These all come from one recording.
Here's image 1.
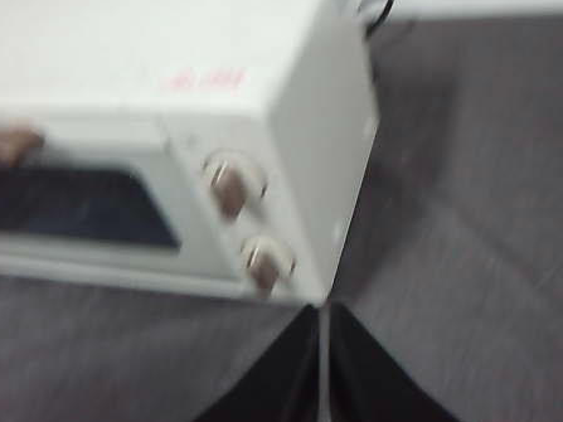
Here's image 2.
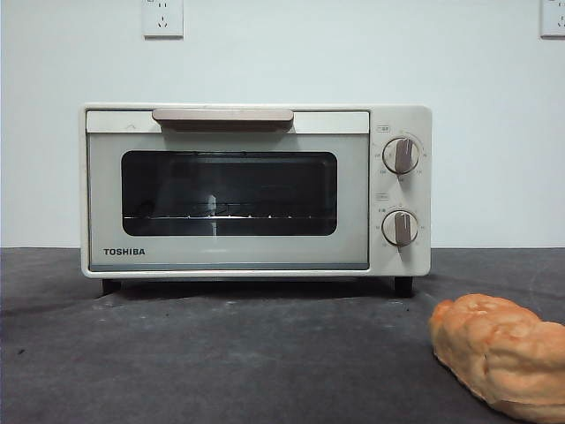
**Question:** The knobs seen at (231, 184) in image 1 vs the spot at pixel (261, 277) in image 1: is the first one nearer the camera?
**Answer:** Yes.

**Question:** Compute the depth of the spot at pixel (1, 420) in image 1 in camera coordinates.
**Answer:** About 43.2 cm.

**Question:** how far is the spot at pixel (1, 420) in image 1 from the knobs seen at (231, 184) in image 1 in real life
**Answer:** About 26.8 cm.

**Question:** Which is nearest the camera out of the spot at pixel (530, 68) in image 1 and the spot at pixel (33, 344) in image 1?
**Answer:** The spot at pixel (33, 344) in image 1.

